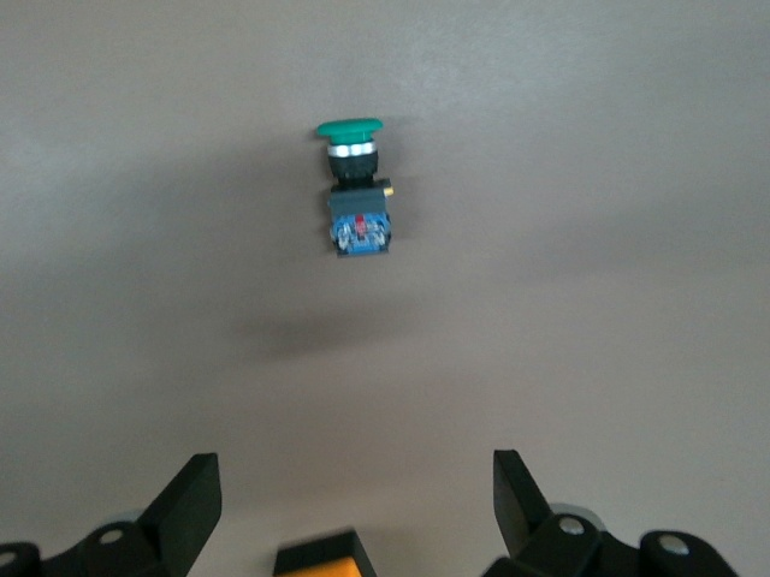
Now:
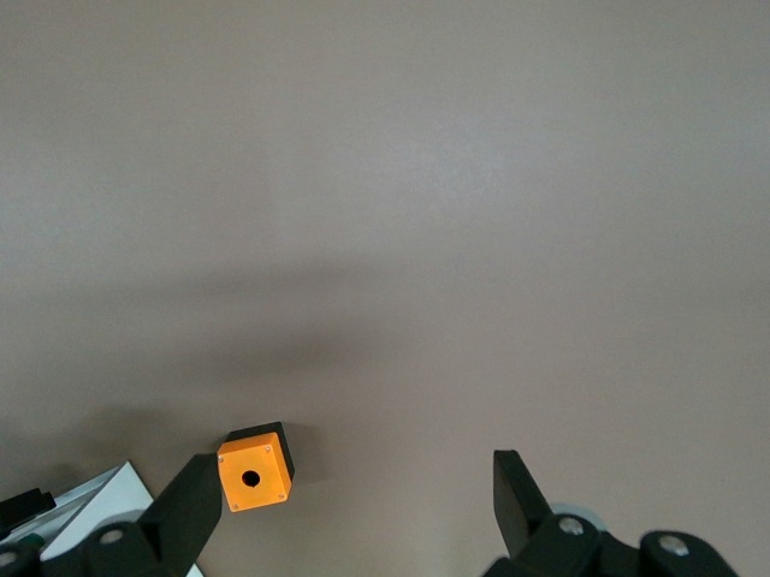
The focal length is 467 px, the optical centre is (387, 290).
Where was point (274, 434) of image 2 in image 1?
[349, 558]
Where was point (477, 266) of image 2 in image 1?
[677, 269]
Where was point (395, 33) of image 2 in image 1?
out of view
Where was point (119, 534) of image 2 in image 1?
on the gripper
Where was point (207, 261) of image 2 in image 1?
[191, 307]
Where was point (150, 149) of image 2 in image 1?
[39, 108]
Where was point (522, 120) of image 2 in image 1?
out of view
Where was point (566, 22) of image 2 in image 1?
out of view
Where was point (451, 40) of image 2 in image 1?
out of view
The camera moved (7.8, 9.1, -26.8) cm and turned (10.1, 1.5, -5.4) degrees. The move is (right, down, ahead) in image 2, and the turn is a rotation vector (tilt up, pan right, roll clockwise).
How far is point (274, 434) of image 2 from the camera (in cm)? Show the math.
Same point in image 1: (349, 558)
Lens distortion: small
Corrected for the turn = (349, 558) rotated by (-10.1, -1.5, 5.4) degrees = (298, 676)
Disparity in y = 676 − 434 = 242 px
Pixels from centre = 676 − 290 = 386 px
Depth = (focal length × move down − pixels from centre × move ahead) ÷ disparity = (467 × 9.1 − 386 × (-26.8)) ÷ 242 = (4249.7 − (-10344.8)) ÷ 242 = 14594.5 ÷ 242 = 60.3 cm
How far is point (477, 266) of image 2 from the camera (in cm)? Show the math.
Same point in image 1: (677, 269)
Lens distortion: small
Corrected for the turn = (677, 269) rotated by (-10.1, -1.5, 5.4) degrees = (661, 378)
Disparity in x = 661 − 477 = 184 px
Pixels from centre = 661 − 387 = 274 px
Depth = (focal length × move right − pixels from centre × move ahead) ÷ disparity = (467 × 7.8 − 274 × (-26.8)) ÷ 184 = (3642.6 − (-7343.2)) ÷ 184 = 10985.8 ÷ 184 = 59.7 cm
